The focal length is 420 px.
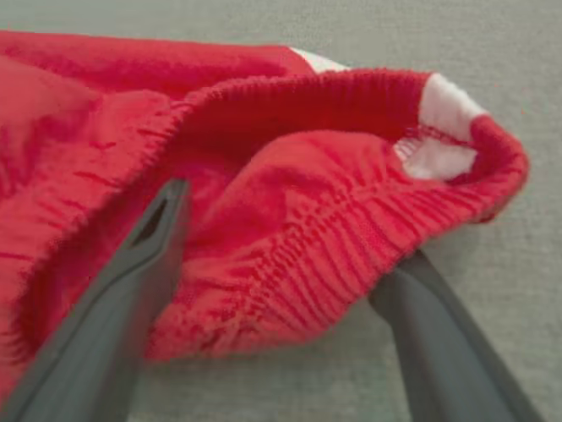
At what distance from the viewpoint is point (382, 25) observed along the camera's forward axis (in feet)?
0.754

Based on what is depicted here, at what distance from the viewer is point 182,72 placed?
0.502 feet

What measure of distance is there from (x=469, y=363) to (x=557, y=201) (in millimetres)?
105

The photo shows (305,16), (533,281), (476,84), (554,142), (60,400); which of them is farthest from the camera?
(305,16)

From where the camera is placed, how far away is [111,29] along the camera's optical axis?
26.3cm

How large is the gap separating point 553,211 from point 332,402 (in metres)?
0.097

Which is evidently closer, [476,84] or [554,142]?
[554,142]

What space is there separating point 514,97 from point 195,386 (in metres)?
0.170

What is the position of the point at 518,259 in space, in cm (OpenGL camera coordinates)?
(7.4, -1.5, -13.2)

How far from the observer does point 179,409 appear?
0.383ft

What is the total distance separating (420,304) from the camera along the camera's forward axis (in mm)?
76

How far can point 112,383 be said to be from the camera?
0.212ft

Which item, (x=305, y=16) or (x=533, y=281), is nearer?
(x=533, y=281)

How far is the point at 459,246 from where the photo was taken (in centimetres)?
13.6

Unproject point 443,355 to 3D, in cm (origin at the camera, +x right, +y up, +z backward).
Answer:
(2.5, -2.3, -6.8)

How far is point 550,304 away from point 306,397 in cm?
7.5

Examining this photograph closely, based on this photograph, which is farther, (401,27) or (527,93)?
(401,27)

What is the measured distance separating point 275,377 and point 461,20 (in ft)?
0.701

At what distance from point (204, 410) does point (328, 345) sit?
0.038 m

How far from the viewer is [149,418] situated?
0.382ft

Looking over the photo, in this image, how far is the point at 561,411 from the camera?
0.108 metres

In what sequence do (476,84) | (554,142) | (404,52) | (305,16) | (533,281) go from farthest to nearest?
(305,16)
(404,52)
(476,84)
(554,142)
(533,281)

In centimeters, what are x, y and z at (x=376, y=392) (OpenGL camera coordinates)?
(2.5, -4.8, -11.4)
